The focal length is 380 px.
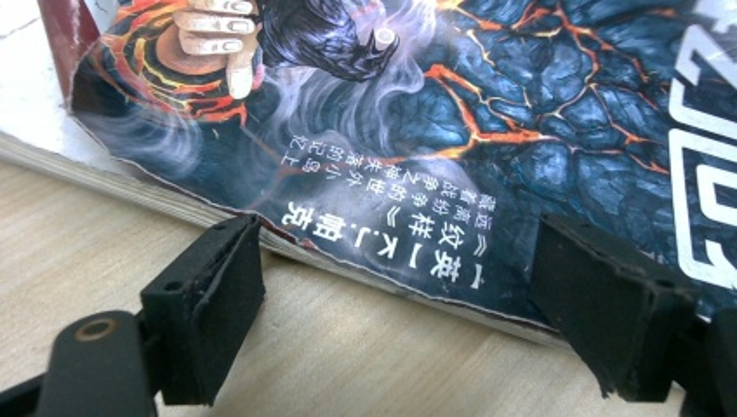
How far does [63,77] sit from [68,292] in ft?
0.229

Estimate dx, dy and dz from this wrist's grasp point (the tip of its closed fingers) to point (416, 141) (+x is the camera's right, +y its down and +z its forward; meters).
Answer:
(0.005, -0.028, 0.003)

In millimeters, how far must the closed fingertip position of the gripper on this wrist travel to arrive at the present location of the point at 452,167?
25

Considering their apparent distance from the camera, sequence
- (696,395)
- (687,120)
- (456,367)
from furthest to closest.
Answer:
(687,120)
(456,367)
(696,395)

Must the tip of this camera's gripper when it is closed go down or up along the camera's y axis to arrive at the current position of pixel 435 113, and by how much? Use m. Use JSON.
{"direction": "up", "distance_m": 0.038}

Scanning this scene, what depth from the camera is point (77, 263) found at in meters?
0.101

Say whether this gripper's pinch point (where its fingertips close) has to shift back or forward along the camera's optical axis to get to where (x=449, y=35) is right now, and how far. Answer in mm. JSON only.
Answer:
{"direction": "forward", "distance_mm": 22}

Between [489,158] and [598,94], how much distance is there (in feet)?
0.149

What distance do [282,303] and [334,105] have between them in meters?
0.062

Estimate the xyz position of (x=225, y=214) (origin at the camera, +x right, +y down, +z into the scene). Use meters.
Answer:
(-0.038, 0.002, 0.101)

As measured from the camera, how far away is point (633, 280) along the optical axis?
0.063 meters

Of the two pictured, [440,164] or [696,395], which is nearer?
[696,395]

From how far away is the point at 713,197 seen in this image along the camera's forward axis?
0.370 ft

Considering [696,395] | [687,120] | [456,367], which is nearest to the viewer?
[696,395]

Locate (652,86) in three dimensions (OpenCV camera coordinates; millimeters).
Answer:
(98, -43, 129)

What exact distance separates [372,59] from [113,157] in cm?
8.7

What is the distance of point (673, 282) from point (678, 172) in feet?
0.238

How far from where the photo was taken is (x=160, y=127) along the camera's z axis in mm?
114

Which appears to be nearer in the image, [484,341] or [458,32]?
[484,341]

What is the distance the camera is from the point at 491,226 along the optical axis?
107 millimetres

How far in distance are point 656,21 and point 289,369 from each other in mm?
181

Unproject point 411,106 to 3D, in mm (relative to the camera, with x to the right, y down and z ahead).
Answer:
(14, -33, 122)

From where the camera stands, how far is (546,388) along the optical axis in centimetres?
10.1

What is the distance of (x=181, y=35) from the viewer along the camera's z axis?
0.408ft

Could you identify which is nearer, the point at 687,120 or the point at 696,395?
the point at 696,395

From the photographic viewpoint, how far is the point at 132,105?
0.115 m

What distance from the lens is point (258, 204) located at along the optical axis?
0.106m
